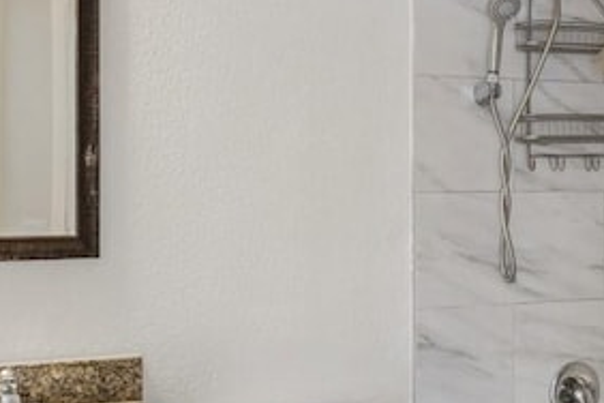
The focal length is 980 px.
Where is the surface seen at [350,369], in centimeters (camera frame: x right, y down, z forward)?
(12, 43, 251)

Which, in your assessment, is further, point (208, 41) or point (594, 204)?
point (594, 204)

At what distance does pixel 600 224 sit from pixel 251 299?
42.0 inches

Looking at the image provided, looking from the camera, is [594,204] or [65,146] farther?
[594,204]

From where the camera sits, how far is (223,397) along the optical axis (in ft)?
7.79

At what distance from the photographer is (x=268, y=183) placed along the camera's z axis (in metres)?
2.42

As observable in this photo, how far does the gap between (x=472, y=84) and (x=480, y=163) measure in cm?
21

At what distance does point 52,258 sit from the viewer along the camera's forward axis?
2.20 m

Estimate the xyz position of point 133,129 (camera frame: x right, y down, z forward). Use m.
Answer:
(-0.39, -0.17, 2.29)

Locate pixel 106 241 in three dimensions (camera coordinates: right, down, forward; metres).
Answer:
(-0.45, 0.09, 2.27)

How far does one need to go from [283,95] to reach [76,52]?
52 centimetres

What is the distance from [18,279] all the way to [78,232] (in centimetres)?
17

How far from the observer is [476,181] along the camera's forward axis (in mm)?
2630

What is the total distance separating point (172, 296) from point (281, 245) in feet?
0.99

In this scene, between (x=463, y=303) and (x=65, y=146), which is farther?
(x=463, y=303)

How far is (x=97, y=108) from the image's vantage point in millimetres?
2237

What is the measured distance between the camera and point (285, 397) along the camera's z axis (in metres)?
2.44

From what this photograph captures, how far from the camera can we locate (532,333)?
2700 millimetres

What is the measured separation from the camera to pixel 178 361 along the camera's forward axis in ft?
7.66

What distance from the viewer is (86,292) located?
2255mm

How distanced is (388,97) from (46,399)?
1.13m
